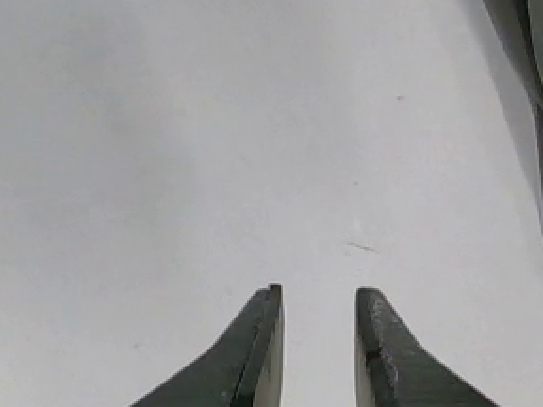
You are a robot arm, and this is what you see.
[INFO] the spot at (x=106, y=147) camera depth: 10.0 inches
[INFO] viewer distance to the spot at (x=353, y=375): 10.9 inches
[INFO] viewer distance to the spot at (x=302, y=123): 9.9 inches
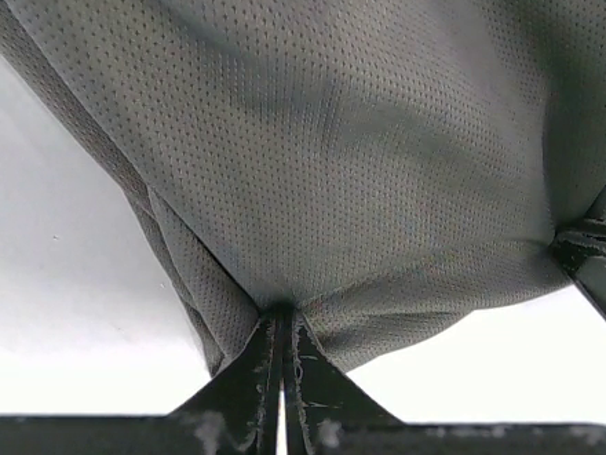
[INFO] the spot at (x=44, y=408) camera depth: 5.6 inches
[INFO] viewer distance to the spot at (x=208, y=189): 4.6 inches
[INFO] viewer distance to the spot at (x=474, y=68): 5.0 inches
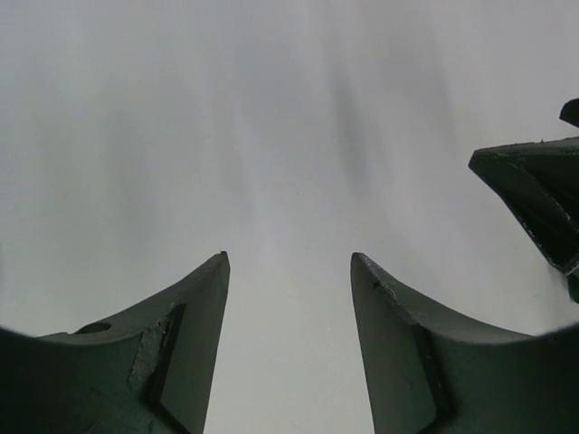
[INFO] the spot at (x=217, y=205) camera depth: 14.1 inches
[INFO] viewer distance to the spot at (x=328, y=379): 15.2 inches
[INFO] viewer distance to the spot at (x=289, y=303): 14.8 inches
